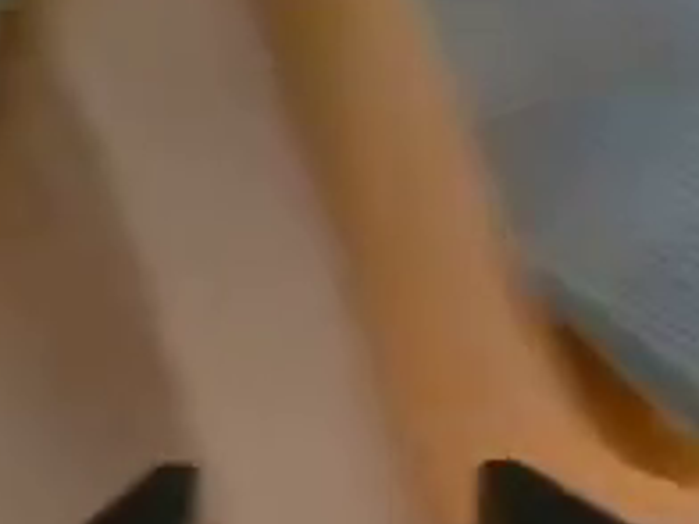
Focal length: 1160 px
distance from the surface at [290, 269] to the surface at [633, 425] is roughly 6.6 cm
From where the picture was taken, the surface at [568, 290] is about 20.4 cm away.
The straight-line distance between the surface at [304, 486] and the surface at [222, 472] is 1.4 cm.
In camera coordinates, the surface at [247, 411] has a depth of 19.3 cm.
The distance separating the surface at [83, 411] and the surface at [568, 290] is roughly 8.5 cm.
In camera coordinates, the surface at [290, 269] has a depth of 20.7 cm.
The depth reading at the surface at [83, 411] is 18.6 cm.
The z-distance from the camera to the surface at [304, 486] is 18.9 cm.
